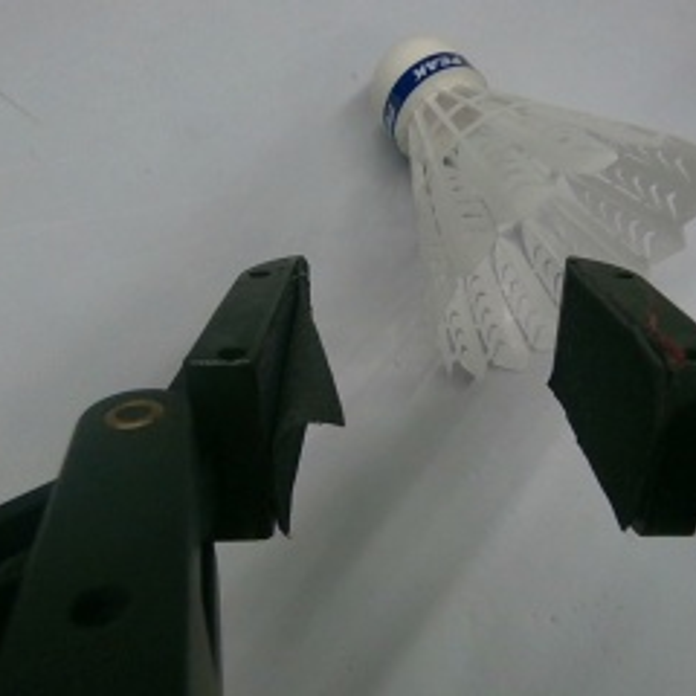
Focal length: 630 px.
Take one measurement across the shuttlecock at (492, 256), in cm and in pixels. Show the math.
Real size ≈ 6.1 cm
Endpoints: (448, 367), (553, 109)
Size in pixels = √((553 − 448)² + (367 − 109)²) = 279 px
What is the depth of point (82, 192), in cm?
15.4
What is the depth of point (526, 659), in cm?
13.5
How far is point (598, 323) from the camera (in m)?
0.094
